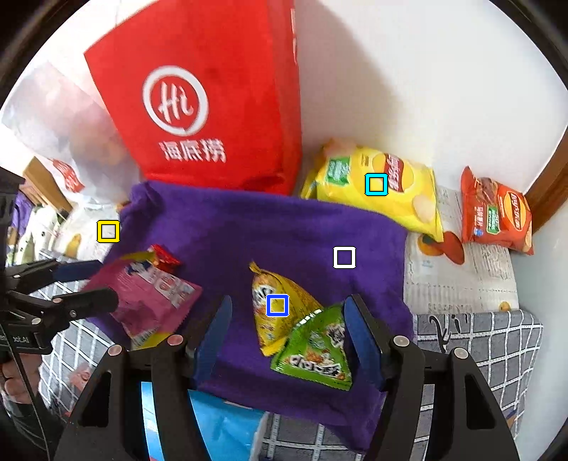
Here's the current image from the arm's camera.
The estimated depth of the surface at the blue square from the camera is 165 millimetres.
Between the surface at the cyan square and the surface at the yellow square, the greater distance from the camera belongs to the surface at the yellow square.
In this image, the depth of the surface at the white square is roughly 231 millimetres.
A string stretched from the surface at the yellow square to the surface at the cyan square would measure 413 millimetres.
